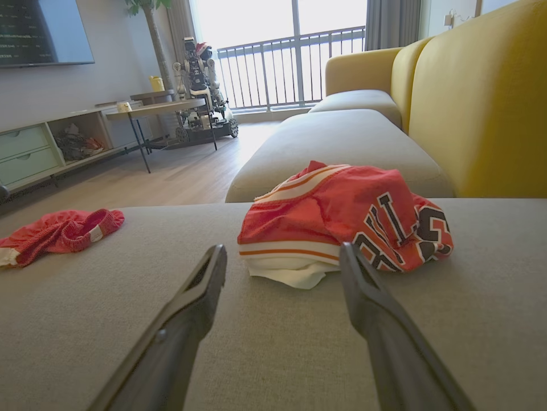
the table seen at <157, 108> minus pixel <170, 212> depth: 5.5 feet.
camera-to-pixel <123, 190> distance: 6.2 feet.
the table seen at <157, 108> distance from the low cabinet seen at <15, 151>: 3.2 feet.
sensor-to-pixel <64, 45> distance: 7.7 feet.
spatial distance pixel <433, 115> to pixel <170, 212>: 2.7 feet.
the low cabinet seen at <15, 151> camera depth: 6.1 feet.
depth of pixel <433, 115>: 2.9 feet.
additional distance pixel <92, 51> beyond pixel <523, 362>: 8.1 feet.
